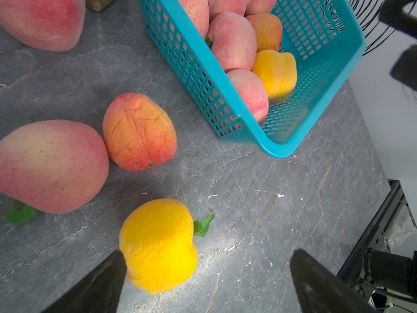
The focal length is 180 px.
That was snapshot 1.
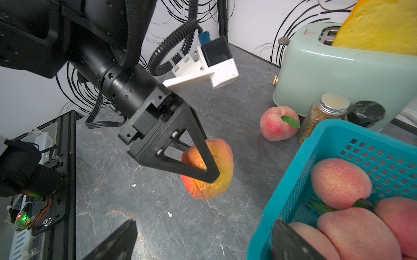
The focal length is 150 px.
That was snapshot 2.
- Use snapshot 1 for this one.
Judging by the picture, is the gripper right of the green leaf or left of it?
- Right.
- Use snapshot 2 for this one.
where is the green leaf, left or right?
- Right.
